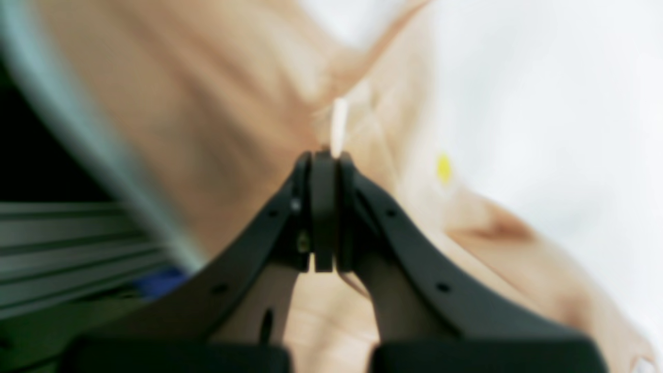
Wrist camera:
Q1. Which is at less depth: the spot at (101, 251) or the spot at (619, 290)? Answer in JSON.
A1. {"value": "spot at (619, 290)"}

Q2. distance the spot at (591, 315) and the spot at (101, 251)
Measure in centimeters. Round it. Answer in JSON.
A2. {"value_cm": 35}

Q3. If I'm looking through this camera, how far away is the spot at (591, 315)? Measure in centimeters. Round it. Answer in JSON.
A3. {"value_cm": 16}

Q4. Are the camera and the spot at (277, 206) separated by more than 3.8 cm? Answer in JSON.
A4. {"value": true}

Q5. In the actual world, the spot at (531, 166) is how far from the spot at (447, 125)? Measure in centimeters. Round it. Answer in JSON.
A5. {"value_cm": 6}

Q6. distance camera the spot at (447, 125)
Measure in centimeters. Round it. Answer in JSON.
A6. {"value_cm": 18}

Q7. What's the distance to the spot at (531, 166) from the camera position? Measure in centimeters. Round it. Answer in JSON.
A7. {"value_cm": 18}

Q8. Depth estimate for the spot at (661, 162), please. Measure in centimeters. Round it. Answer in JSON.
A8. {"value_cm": 16}

